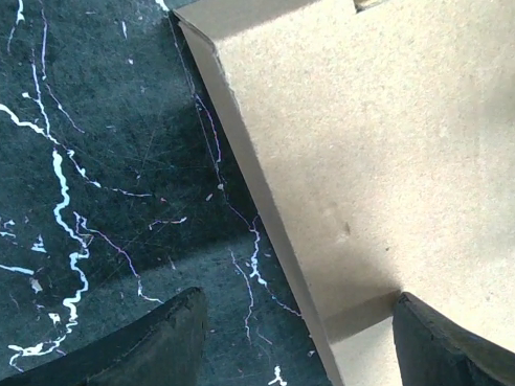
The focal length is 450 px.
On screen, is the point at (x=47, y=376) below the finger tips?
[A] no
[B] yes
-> B
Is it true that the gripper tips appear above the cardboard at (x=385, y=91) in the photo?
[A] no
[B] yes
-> A
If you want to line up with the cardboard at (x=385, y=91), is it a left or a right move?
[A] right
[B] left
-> A
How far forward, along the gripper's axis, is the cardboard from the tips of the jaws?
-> 0.012 m
